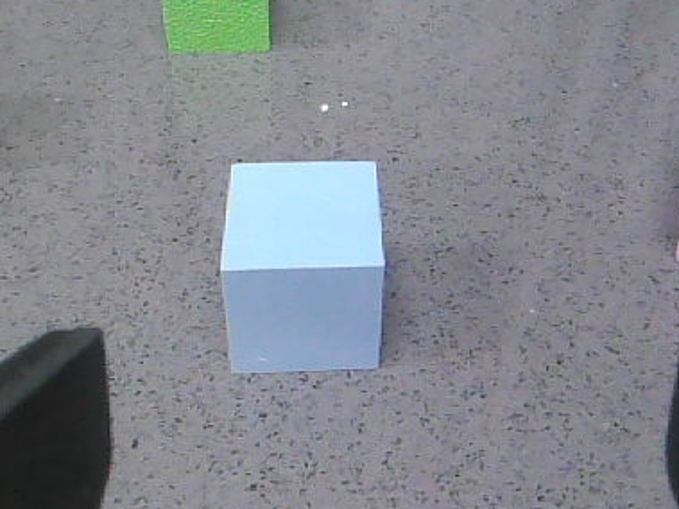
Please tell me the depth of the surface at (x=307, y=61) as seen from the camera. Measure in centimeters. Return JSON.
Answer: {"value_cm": 52.6}
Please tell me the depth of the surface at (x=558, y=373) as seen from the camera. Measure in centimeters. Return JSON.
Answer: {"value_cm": 36.4}
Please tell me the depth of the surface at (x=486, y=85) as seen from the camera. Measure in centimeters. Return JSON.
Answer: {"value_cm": 51.0}
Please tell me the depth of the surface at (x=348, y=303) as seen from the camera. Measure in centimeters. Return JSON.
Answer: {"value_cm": 33.7}
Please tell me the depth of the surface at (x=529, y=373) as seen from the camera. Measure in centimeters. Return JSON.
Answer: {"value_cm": 36.4}
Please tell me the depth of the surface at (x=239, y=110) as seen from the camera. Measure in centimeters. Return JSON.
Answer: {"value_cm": 49.1}
